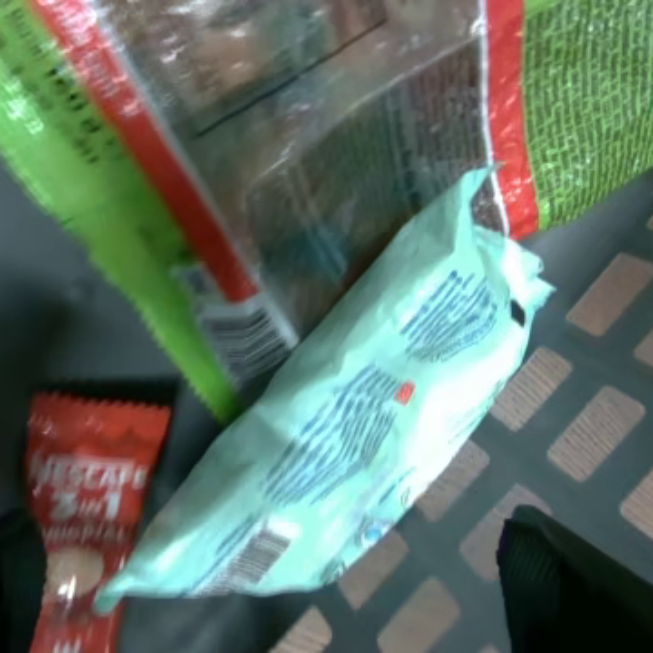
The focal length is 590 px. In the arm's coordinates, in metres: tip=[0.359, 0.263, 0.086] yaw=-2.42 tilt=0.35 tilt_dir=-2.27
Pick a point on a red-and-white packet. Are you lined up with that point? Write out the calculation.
Red-and-white packet: at (95, 438)
Spot straight below the gripper: (187, 366)
Error right in the image ≈ -0.024 m
Error up in the image ≈ -0.017 m
Image right, in the arm's axes = (cos(yaw), sin(yaw)) = (cos(-2.42), sin(-2.42)) = (-0.751, -0.661)
Image up, in the arm's axes = (-sin(yaw), cos(yaw)) = (0.661, -0.751)
Move = error right × image right + error up × image up = -0.024 × (-0.751, -0.661) + (-0.017) × (0.661, -0.751) = (0.007, 0.029) m
New position = tip + move = (0.359, 0.263) + (0.007, 0.029) = (0.366, 0.292) m
Distance to move = √(0.007² + 0.029²) = 0.030 m
Lined up (within 0.02 m)? 0.030 ≥ 0.02, so no
